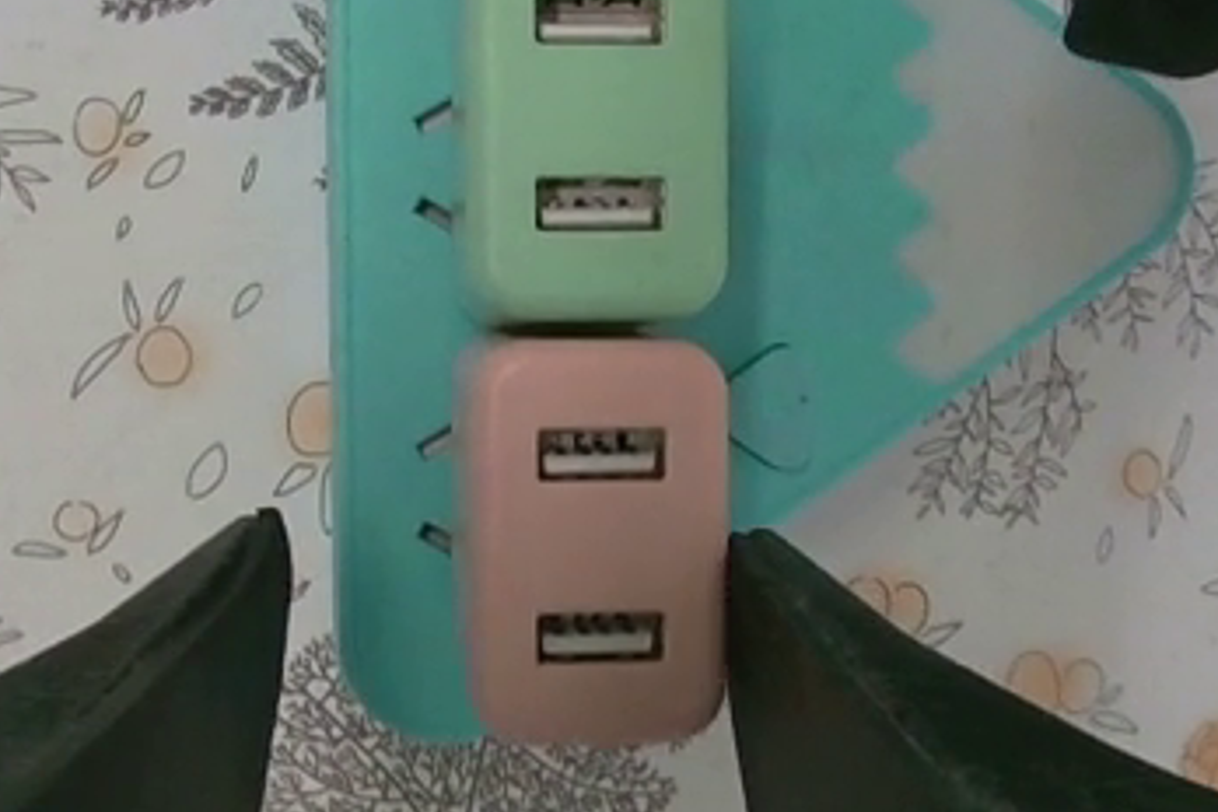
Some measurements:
In relation to the teal triangular socket, is the end pink plug at (589, 547) right or left in the image? Left.
The green plug at (589, 124) is fixed in place; which horizontal direction should the teal triangular socket be shifted to reach it? Left.
When the teal triangular socket is moved to the end pink plug at (589, 547), is the motion up or down in the image? Down.
The end pink plug at (589, 547) wider than 1 centimeter? Yes.
Using the end pink plug at (589, 547) as the origin, is the green plug at (589, 124) up or down along the image's vertical axis? Up.
